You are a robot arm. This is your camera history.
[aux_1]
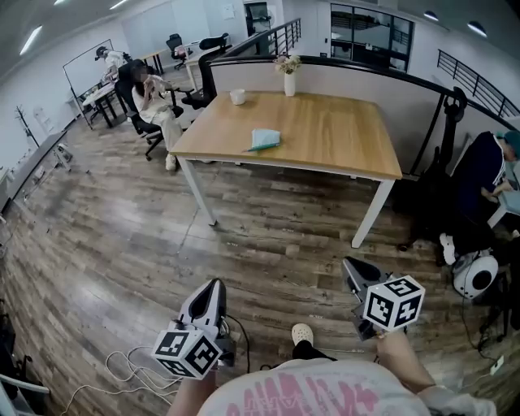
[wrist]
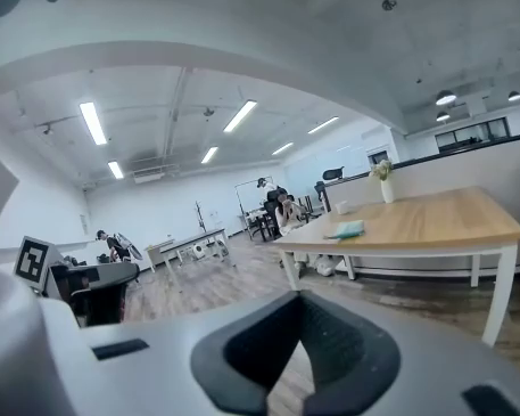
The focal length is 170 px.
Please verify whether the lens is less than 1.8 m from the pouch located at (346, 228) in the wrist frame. yes
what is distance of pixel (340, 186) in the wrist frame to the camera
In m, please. 1.4 m
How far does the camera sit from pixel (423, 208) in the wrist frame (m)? 0.6 m
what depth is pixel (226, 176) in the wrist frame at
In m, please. 6.3 m
